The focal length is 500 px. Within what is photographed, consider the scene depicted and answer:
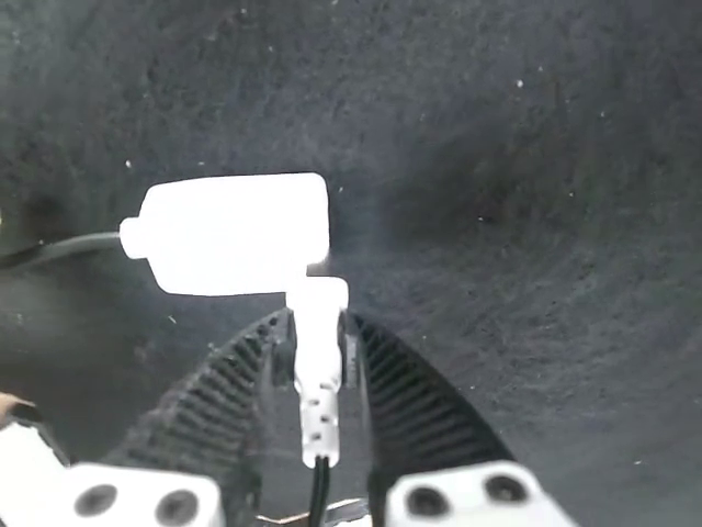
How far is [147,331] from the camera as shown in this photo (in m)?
0.171

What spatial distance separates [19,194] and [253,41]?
0.265 ft

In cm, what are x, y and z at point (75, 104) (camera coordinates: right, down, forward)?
(-6.5, -3.6, 12.0)

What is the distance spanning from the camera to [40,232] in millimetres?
146

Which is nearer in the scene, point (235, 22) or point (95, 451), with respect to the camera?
point (235, 22)

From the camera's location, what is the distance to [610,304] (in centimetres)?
16.1

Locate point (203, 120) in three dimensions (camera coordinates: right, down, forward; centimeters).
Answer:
(-3.5, -3.3, 12.2)

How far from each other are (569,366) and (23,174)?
18.4 cm

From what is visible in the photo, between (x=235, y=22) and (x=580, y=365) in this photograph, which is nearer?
(x=235, y=22)

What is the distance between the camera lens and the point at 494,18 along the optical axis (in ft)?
0.356

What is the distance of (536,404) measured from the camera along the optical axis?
19.4 centimetres

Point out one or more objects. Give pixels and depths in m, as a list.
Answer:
- outlet socket [236, 234]: 0.130 m

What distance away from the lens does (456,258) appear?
150 millimetres

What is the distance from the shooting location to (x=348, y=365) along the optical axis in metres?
0.124

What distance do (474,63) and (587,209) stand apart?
0.055 m

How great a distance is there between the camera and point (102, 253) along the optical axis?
0.151 m

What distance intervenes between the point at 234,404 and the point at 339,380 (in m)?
0.036

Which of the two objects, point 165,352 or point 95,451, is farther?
point 95,451
